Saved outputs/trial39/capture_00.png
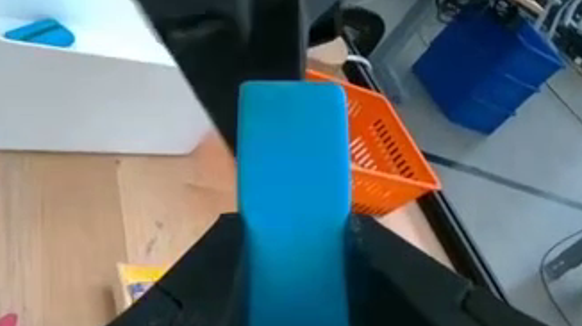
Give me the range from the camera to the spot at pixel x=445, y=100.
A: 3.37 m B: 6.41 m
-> A
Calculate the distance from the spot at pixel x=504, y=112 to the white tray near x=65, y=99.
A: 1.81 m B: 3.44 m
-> B
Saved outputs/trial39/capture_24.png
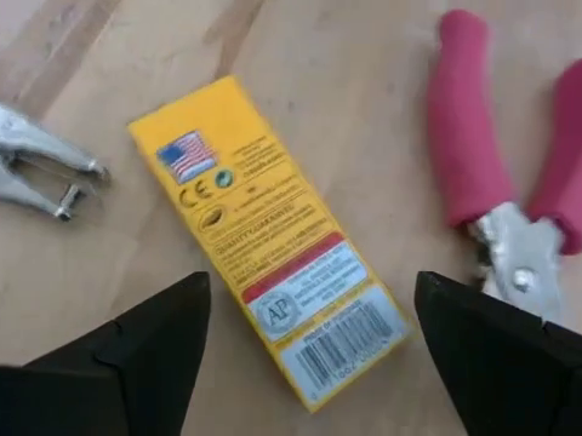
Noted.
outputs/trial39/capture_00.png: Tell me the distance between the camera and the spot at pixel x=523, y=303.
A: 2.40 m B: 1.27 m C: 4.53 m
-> A
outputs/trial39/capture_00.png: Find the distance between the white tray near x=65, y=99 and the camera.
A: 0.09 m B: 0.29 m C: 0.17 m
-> B
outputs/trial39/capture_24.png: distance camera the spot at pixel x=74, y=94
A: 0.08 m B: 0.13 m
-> B
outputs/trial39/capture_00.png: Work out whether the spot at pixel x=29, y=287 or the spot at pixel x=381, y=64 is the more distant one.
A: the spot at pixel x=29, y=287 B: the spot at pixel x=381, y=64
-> B
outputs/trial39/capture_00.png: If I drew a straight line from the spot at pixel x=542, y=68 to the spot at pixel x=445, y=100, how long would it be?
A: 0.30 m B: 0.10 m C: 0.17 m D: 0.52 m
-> D
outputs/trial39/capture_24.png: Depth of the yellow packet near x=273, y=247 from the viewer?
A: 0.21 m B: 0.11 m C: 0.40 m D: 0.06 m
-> B
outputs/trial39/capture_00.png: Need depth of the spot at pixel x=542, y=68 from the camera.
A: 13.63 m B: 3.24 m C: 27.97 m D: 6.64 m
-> B
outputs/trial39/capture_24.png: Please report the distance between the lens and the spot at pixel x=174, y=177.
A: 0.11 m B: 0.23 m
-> A
